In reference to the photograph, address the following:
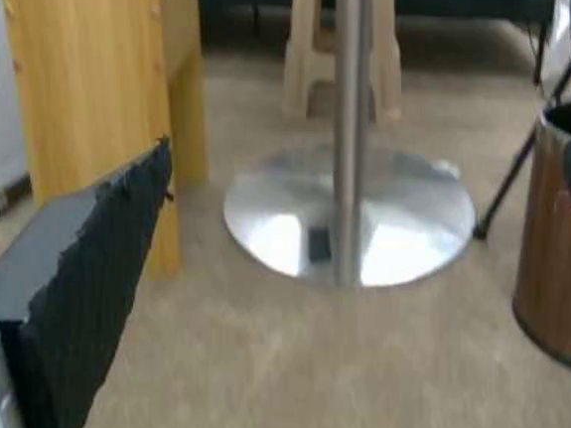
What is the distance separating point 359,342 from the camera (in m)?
0.77

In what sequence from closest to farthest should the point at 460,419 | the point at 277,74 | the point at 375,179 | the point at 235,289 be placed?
the point at 460,419, the point at 235,289, the point at 375,179, the point at 277,74

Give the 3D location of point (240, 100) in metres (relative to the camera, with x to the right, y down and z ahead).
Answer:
(-0.154, -0.299, 1.686)

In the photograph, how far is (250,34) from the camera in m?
2.49

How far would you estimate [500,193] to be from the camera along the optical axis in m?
0.92

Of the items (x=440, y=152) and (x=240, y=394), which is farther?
(x=440, y=152)

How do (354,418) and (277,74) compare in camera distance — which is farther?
(277,74)

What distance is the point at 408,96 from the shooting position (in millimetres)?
1716

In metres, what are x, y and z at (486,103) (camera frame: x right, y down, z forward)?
(0.724, -0.299, 1.663)

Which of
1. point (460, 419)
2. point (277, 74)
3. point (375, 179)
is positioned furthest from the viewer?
point (277, 74)

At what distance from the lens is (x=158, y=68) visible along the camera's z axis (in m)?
0.79

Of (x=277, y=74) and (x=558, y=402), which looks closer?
(x=558, y=402)

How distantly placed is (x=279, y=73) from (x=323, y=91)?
27.2 cm

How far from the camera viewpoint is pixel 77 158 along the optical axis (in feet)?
2.76

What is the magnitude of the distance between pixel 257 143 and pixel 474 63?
1.20 metres

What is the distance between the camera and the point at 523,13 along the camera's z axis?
182.0 cm

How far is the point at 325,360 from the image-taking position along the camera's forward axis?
744 millimetres

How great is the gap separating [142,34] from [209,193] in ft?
1.42

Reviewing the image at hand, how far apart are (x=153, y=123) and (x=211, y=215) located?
0.962 ft

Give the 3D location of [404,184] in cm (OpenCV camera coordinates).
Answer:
(28.9, -5.5, 114.7)

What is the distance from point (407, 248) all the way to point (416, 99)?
85.7cm

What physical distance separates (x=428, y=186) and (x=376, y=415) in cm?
57.8

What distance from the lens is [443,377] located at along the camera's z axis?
0.71 metres
